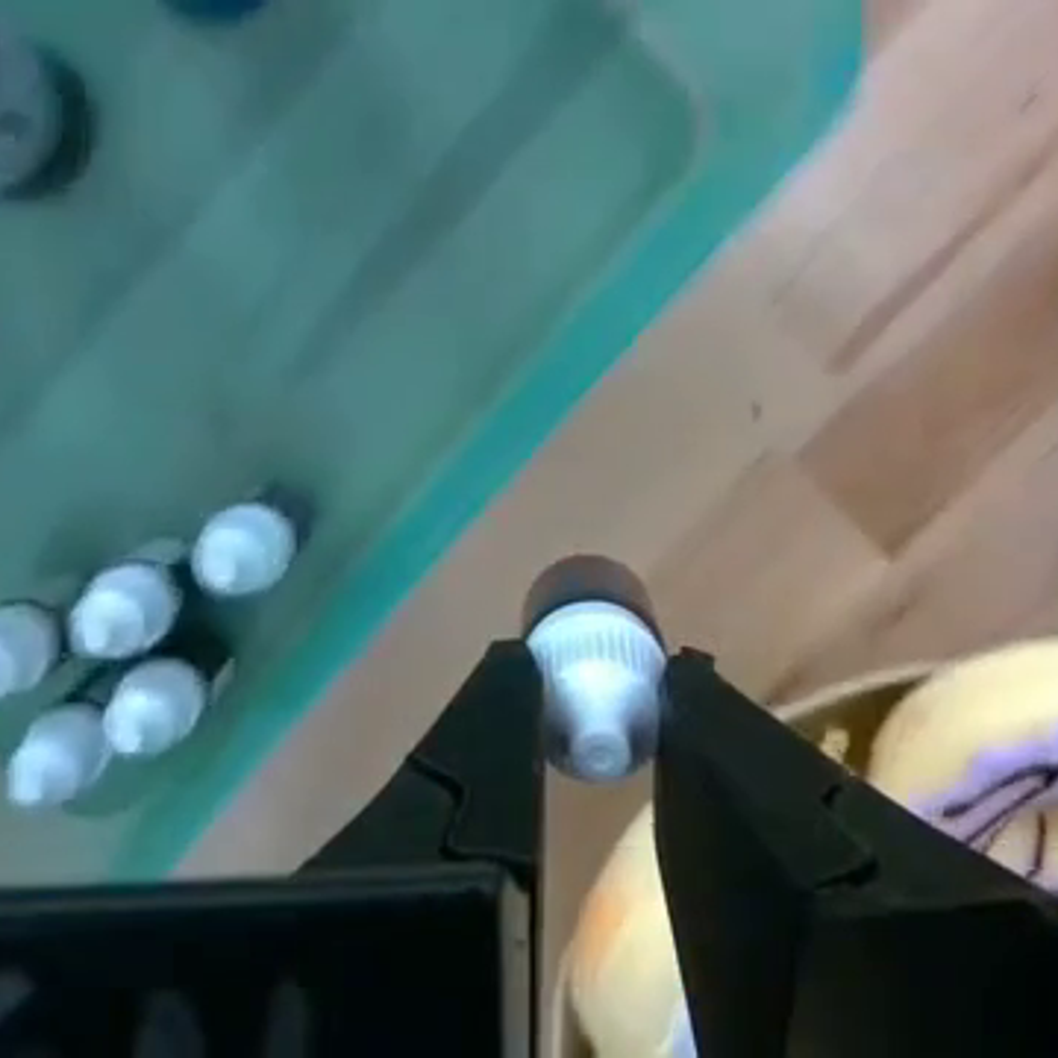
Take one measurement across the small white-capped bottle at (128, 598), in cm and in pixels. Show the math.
Real size ~ 1.8 cm
Opposite edges: (111, 569), (156, 644)
Size in the image = sqrt((156 - 111)**2 + (644 - 569)**2) = 87 px
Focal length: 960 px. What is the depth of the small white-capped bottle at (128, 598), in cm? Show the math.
Depth = focal length * real size / size in the image = 960 * 1.8 / 87 = 19.9 cm
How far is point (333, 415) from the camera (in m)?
0.224
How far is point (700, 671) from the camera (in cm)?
9.9
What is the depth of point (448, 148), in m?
0.213
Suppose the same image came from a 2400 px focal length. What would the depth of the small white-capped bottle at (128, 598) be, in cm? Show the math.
Depth = focal length * real size / size in the image = 2400 * 1.8 / 87 = 49.7 cm
